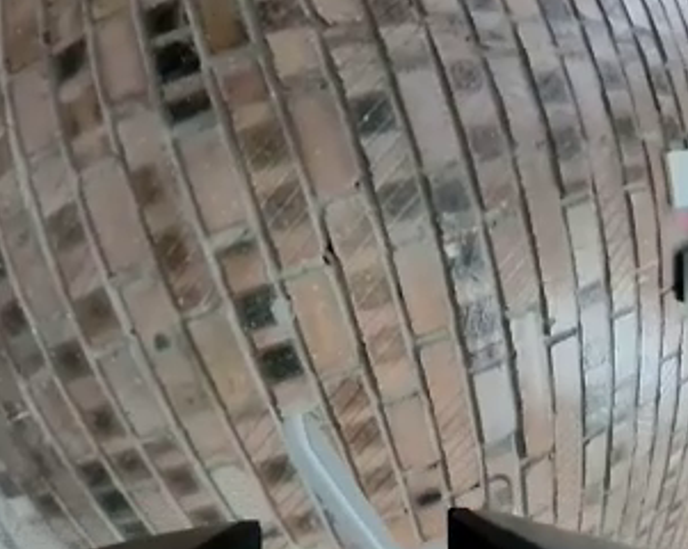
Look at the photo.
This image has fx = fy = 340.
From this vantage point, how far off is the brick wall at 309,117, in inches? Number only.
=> 14.1
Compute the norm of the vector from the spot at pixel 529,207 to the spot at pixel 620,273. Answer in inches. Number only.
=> 7.3
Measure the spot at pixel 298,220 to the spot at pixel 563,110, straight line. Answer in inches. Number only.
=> 14.2
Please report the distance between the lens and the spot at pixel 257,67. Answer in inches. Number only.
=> 13.7
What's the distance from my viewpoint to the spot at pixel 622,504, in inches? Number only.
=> 18.3
